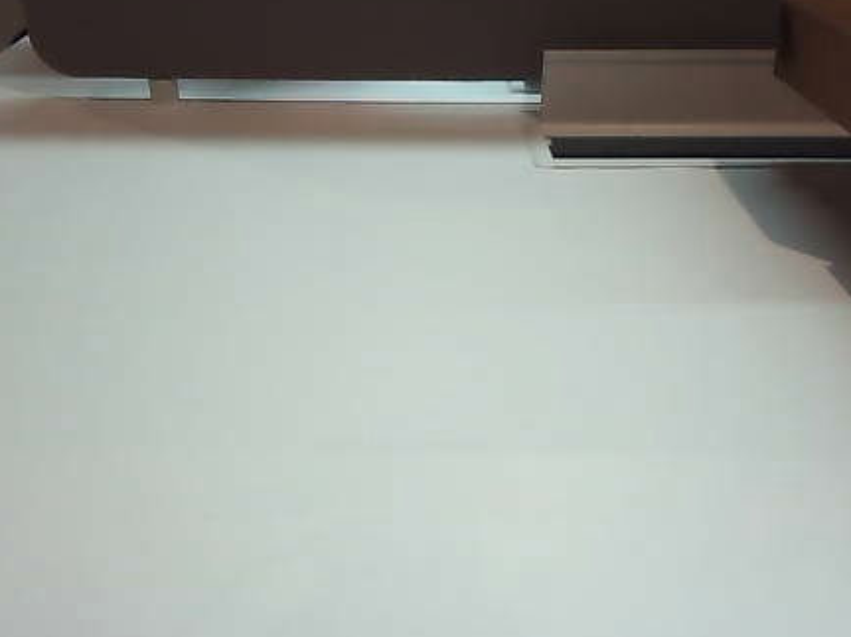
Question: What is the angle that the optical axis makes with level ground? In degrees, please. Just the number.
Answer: 30

